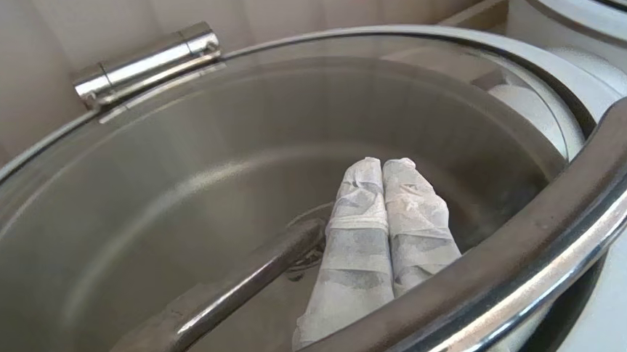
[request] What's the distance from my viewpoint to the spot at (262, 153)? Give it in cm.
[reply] 35.8
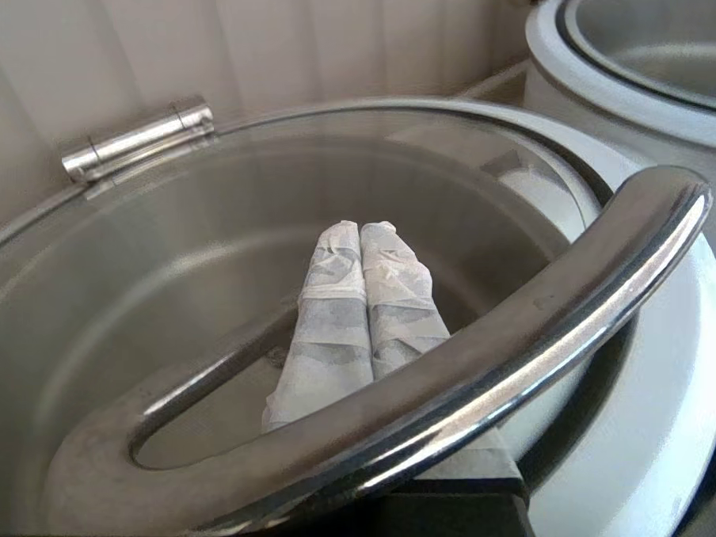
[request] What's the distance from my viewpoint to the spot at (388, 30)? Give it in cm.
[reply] 50.4
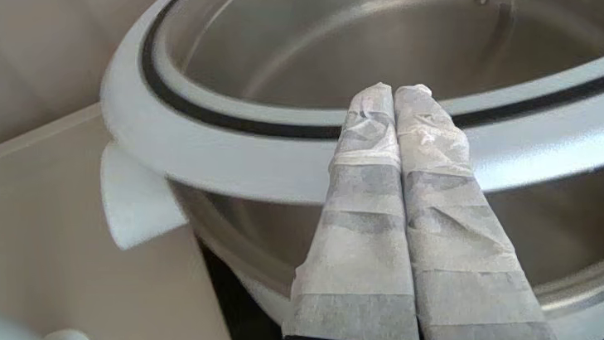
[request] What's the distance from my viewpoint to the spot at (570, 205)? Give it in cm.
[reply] 31.8
